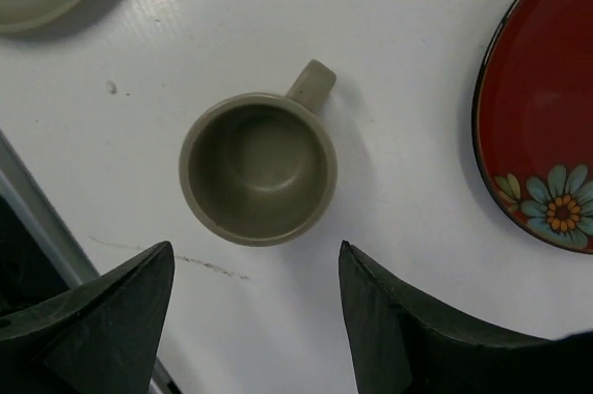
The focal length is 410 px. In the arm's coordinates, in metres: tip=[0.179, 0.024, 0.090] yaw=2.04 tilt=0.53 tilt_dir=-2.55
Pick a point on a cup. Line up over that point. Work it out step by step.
Cup: at (257, 157)
Where the gripper would land: (271, 186)
Error right in the image ~ -0.008 m
Error up in the image ~ 0.016 m
Image right, in the arm's axes = (cos(yaw), sin(yaw)) = (cos(2.04), sin(2.04)) = (-0.452, 0.892)
Image up, in the arm's axes = (-sin(yaw), cos(yaw)) = (-0.892, -0.452)
Move = error right * image right + error up * image up = -0.008 * (-0.452, 0.892) + 0.016 * (-0.892, -0.452) = (-0.011, -0.014) m
Target = tip + move = (0.179, 0.024) + (-0.011, -0.014) = (0.168, 0.010) m
Distance to move = sqrt((-0.011)**2 + (-0.014)**2) = 0.018 m
Lined up before the move (within 0.02 m)? 0.018 < 0.02, so yes
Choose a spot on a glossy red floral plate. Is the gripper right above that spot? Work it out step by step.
Glossy red floral plate: at (534, 91)
Where the gripper would land: (271, 186)
Error right in the image ~ 0.127 m
Error up in the image ~ 0.051 m
Image right, in the arm's axes = (cos(yaw), sin(yaw)) = (cos(2.04), sin(2.04)) = (-0.452, 0.892)
Image up, in the arm's axes = (-sin(yaw), cos(yaw)) = (-0.892, -0.452)
Move = error right * image right + error up * image up = 0.127 * (-0.452, 0.892) + 0.051 * (-0.892, -0.452) = (-0.103, 0.090) m
Target = tip + move = (0.179, 0.024) + (-0.103, 0.090) = (0.076, 0.114) m
Distance to move = sqrt((-0.103)**2 + 0.090**2) = 0.137 m
Lined up (within 0.02 m)? 0.137 >= 0.02, so no
